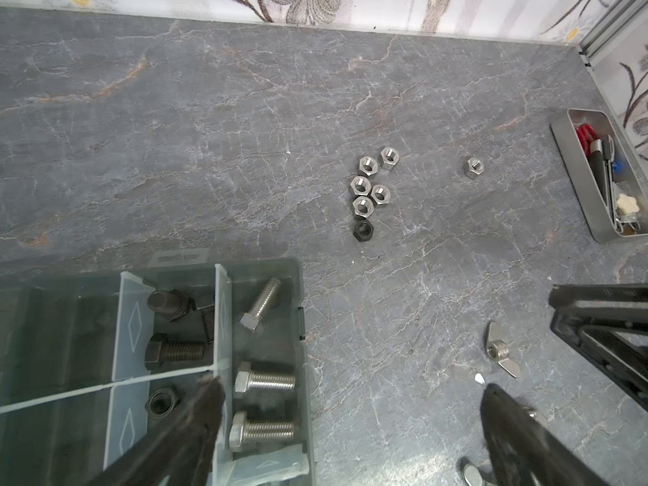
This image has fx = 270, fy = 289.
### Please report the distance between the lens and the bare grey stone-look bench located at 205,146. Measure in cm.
32.1 cm

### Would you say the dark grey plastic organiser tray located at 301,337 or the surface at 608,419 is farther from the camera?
The surface at 608,419

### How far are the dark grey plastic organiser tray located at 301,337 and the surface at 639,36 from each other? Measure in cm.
78.8 cm

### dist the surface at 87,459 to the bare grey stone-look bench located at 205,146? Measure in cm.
27.6 cm

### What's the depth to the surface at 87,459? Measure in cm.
23.1 cm

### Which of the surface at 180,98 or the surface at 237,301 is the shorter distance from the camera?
The surface at 237,301

